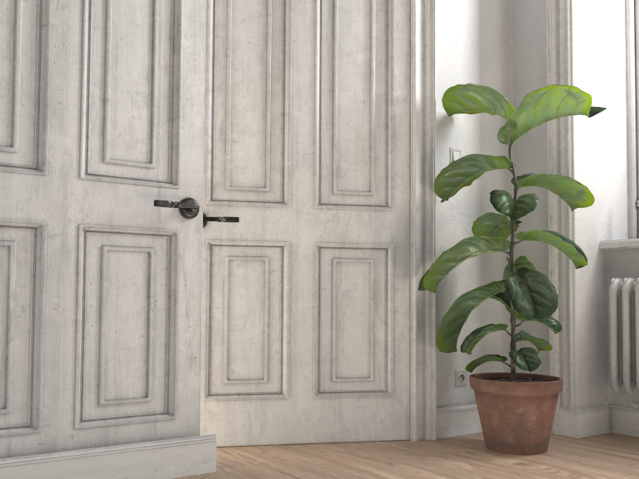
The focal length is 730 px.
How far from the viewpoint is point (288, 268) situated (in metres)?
3.28

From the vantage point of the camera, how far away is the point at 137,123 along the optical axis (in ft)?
8.81

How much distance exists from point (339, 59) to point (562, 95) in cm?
100

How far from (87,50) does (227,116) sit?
815mm

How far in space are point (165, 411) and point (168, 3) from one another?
153cm

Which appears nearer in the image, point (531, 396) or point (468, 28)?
point (531, 396)

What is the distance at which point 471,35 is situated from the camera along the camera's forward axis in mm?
3751

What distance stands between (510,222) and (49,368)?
6.76 ft

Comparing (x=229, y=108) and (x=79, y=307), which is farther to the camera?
(x=229, y=108)

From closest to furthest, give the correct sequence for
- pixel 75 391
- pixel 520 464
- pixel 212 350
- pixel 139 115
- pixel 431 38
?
pixel 75 391
pixel 139 115
pixel 520 464
pixel 212 350
pixel 431 38

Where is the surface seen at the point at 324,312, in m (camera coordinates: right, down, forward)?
(0.02, 0.33, 3.33)

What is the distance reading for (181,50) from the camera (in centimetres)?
278

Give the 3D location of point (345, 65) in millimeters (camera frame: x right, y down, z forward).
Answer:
(118, -808, 3439)

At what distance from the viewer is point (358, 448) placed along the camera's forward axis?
10.4 feet

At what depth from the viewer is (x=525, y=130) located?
3268 millimetres

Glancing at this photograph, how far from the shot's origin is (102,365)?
2.54m

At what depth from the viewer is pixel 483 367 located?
3.67 metres

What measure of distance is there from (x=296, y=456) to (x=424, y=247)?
3.71 ft

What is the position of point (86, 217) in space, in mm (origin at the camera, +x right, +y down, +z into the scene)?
(-806, -76, 2525)

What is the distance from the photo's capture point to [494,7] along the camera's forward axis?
152 inches

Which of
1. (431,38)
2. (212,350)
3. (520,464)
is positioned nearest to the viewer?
(520,464)

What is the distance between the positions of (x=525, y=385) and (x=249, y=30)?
1958 millimetres

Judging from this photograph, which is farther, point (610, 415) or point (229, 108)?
point (610, 415)
